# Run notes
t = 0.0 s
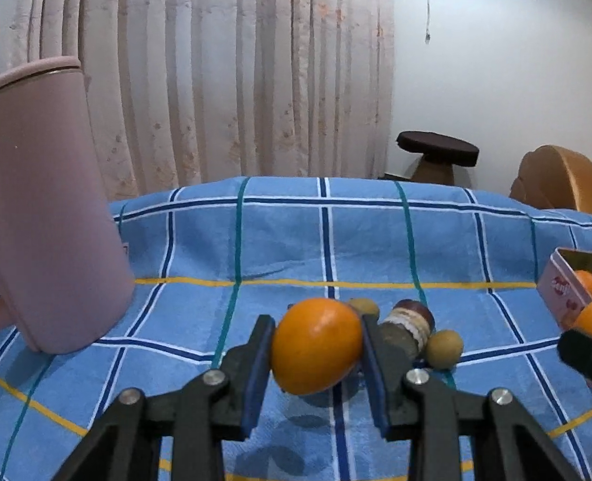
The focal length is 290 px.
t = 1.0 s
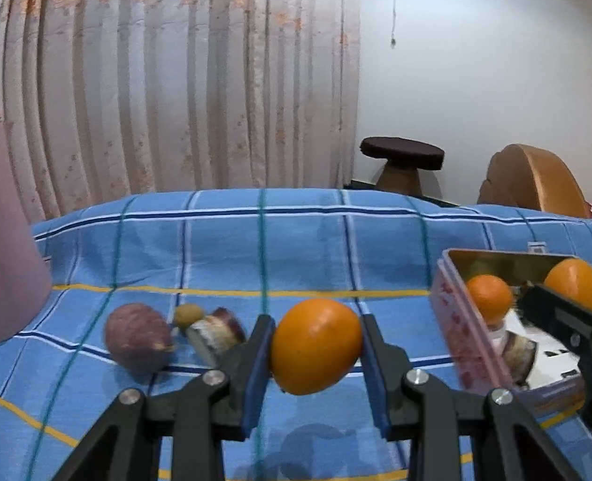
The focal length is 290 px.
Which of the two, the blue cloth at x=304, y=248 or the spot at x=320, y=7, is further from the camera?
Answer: The spot at x=320, y=7.
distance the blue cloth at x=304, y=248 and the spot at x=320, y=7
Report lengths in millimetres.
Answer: 1971 mm.
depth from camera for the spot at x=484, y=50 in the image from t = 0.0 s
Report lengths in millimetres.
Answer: 1535 mm.
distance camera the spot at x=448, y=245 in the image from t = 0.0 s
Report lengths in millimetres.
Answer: 242 mm.
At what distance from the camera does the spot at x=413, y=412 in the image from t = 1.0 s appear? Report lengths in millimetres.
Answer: 63 mm.
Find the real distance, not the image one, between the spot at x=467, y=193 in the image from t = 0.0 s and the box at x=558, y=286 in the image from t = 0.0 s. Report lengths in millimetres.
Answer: 141 mm.
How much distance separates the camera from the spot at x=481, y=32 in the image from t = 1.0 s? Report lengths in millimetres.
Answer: 1446 mm.
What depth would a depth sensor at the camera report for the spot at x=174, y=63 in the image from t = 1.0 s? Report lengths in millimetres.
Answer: 869 mm.
